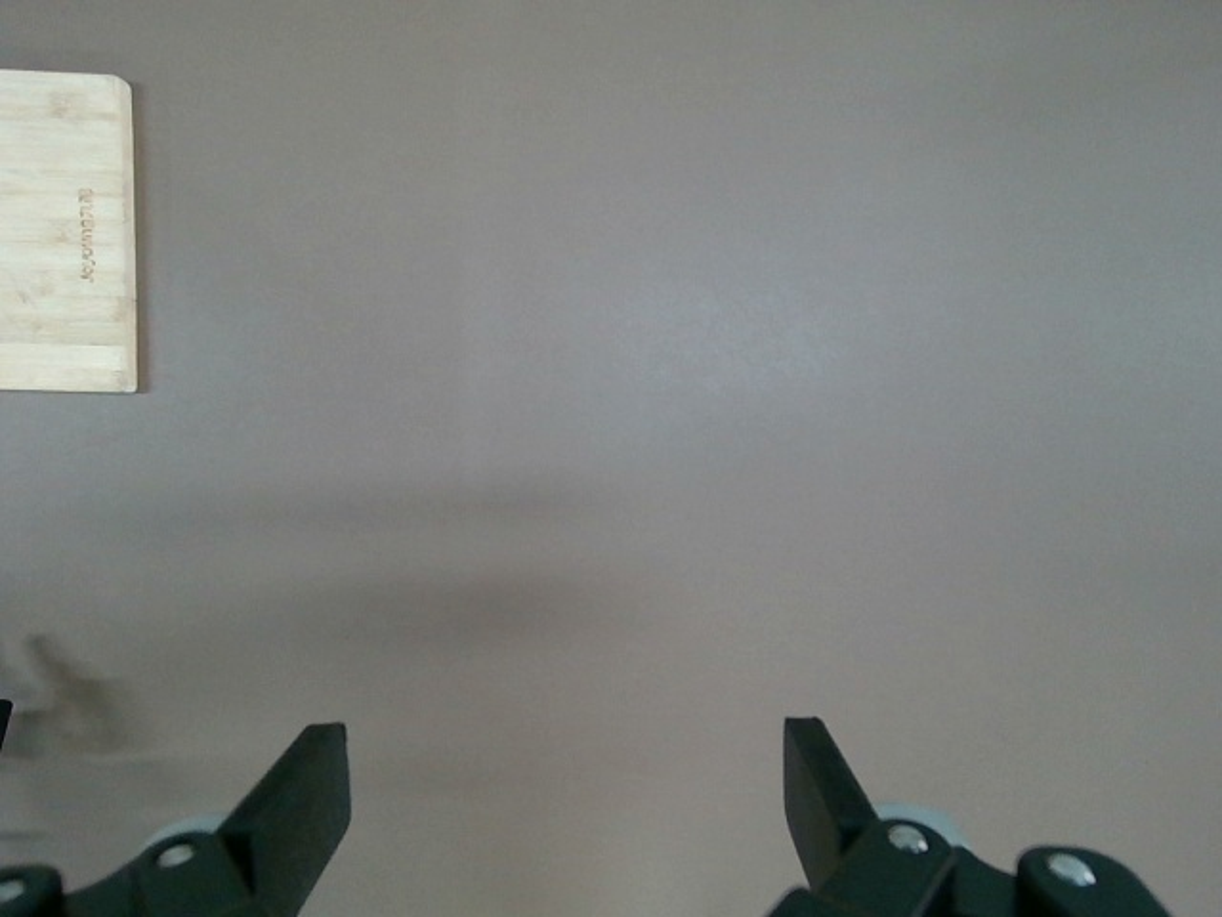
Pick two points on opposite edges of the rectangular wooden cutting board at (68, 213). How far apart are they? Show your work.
Actual size: about 24.0 cm
Opposite edges: (68, 73), (68, 390)
Apparent size = 390 - 73 = 317 px
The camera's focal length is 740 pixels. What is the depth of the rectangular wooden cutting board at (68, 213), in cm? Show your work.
Distance from the camera = focal length * actual size / apparent size = 740 * 24.0 / 317 = 56.0 cm
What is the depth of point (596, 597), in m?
0.609
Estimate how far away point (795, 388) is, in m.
0.595
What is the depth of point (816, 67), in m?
0.572
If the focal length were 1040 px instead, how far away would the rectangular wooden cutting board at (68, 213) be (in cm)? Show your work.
Distance from the camera = focal length * actual size / apparent size = 1040 * 24.0 / 317 = 78.7 cm
